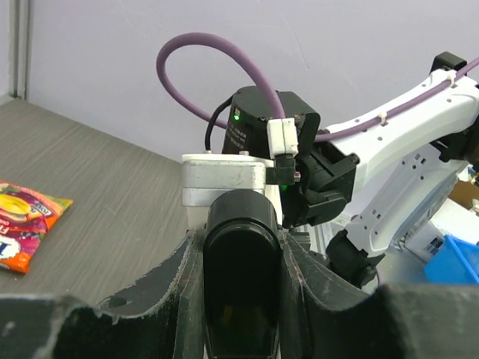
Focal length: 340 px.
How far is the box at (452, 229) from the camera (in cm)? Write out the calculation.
Physical span ≈ 17.2 cm
Edge pixels: (423, 259), (471, 211)
Span in pixels = sqrt((471 - 423)^2 + (259 - 211)^2) = 68 px
Distance = focal length * physical span / span in pixels = 340 * 17.2 / 68 = 86.0 cm
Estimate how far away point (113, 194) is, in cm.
62.9
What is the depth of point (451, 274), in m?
0.767
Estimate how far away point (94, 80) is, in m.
0.758
